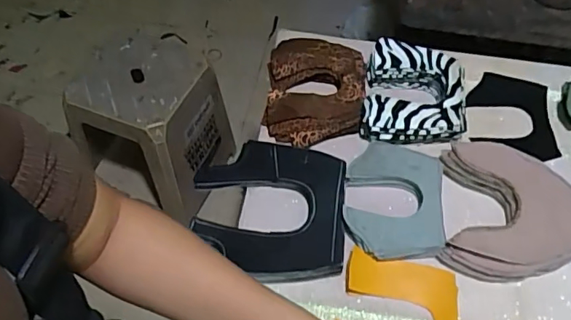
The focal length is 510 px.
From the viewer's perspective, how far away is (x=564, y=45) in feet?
2.707

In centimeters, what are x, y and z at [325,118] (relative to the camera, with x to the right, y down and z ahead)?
(5.4, -5.6, 68.1)

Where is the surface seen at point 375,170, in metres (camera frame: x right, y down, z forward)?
(0.114, 0.013, 0.645)

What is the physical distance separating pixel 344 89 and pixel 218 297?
41.8cm

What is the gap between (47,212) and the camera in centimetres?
31.3

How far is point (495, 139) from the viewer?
690mm

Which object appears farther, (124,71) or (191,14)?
(191,14)

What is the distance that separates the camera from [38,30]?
1845 mm

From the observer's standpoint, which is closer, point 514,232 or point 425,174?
point 514,232

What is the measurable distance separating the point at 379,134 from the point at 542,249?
233 mm

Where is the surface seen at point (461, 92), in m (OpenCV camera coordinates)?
(0.242, -0.093, 0.701)

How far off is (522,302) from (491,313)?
0.127ft

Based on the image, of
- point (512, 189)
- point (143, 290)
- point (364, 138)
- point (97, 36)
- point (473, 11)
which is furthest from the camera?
point (97, 36)

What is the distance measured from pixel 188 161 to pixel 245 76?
0.580 meters

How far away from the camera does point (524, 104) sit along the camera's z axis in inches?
28.46

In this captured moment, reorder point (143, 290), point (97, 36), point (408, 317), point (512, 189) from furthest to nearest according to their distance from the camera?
point (97, 36)
point (512, 189)
point (408, 317)
point (143, 290)

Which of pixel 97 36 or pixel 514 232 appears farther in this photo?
pixel 97 36

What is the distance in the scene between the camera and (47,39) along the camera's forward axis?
1.820m

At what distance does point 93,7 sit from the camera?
1.885m

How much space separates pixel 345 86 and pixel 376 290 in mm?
286

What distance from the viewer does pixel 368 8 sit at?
175.3cm

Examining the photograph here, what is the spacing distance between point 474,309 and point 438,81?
12.42 inches

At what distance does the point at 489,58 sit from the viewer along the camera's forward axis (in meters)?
0.778
